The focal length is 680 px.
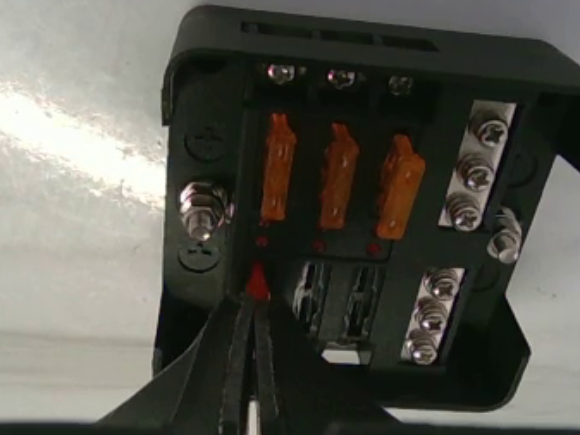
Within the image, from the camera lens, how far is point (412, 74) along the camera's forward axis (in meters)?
0.128

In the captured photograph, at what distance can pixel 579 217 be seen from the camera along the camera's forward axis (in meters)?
0.178

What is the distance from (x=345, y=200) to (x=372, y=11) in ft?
0.135

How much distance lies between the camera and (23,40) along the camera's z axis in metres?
0.145

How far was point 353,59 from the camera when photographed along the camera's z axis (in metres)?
0.128

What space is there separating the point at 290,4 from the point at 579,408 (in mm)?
158

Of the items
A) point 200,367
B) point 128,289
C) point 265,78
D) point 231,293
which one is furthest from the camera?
point 128,289

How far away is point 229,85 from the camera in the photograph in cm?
14.2

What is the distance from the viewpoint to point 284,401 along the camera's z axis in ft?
0.280

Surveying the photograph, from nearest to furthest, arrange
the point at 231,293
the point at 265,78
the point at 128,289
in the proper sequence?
1. the point at 265,78
2. the point at 231,293
3. the point at 128,289

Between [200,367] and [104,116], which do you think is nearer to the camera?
[200,367]

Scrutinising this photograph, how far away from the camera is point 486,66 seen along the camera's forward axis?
0.133m

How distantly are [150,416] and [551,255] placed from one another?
0.449 ft

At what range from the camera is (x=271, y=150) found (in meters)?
0.137

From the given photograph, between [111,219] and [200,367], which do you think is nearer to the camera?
[200,367]

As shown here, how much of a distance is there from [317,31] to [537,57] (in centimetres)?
4.7

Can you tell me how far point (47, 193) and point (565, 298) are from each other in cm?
14.3

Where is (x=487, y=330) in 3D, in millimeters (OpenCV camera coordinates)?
(52, 30, 181)

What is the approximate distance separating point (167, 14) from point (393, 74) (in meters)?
0.051

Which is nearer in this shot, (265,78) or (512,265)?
(265,78)

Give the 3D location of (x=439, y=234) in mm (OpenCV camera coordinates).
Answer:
(34, 4, 155)

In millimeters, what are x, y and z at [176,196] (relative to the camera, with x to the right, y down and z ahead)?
(-27, -5, 159)

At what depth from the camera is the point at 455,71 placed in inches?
5.10
